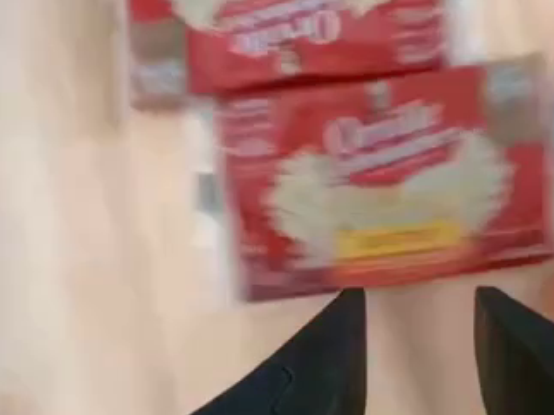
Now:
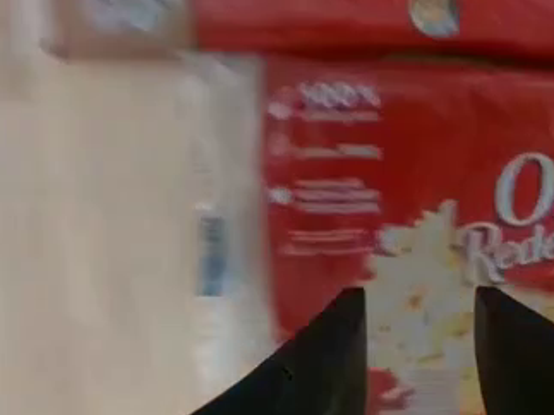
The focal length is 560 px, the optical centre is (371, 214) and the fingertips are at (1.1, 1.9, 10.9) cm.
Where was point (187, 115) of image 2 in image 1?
[191, 127]
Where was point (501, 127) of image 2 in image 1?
[326, 108]
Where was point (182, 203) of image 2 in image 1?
[189, 168]
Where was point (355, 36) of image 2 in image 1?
[258, 80]
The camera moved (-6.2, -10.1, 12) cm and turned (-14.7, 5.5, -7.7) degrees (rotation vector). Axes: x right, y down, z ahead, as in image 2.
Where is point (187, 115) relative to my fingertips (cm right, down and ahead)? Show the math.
Same point in image 1: (191, 127)
Lens distortion: small
Corrected for the turn = (191, 127) rotated by (14.7, -5.5, 7.7) degrees = (137, -67)
Shift in y = -67 - 115 = -182 px
Pixels from centre = -67 - 214 = -281 px
Depth = (focal length * move down - pixels from centre * move ahead) / shift = (560 * (-10.1) - (-281) * 12) / (-182) = (-5656 - (-3372)) / (-182) = -2284 / (-182) = 12.5 cm
Right of the camera = (x - centre x) * depth / focal length = (187 - 371) * 12.5 / 560 = -4.1 cm
Down from the camera = (y - centre y) * depth / focal length = (115 - 214) * 12.5 / 560 = -2.2 cm
Offset = (right, down, depth) - fingertips = (-4.1, -2.2, 12.5) - (1.1, 1.9, 10.9) = (-5.2, -4.1, 1.6) cm
Would closing now pinch that exact spot? no
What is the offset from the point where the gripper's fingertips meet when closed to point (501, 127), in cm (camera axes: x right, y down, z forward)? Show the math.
Same point in image 1: (326, 108)
Lens distortion: small
Corrected for the turn = (326, 108) rotated by (14.7, -5.5, 7.7) degrees = (291, -64)
Shift in x = 291 - 501 = -210 px
Pixels from centre = 291 - 371 = -80 px
Depth = (focal length * move right - pixels from centre * move ahead) / shift = (560 * (-6.2) - (-80) * 12) / (-210) = (-3472 - (-960)) / (-210) = -2512 / (-210) = 12.0 cm
Right of the camera = (x - centre x) * depth / focal length = (501 - 371) * 12.0 / 560 = 2.8 cm
Down from the camera = (y - centre y) * depth / focal length = (127 - 214) * 12.0 / 560 = -1.9 cm
Offset = (right, down, depth) - fingertips = (2.8, -1.9, 12.0) - (1.1, 1.9, 10.9) = (1.7, -3.8, 1.1) cm
Would closing now pinch that exact spot? no
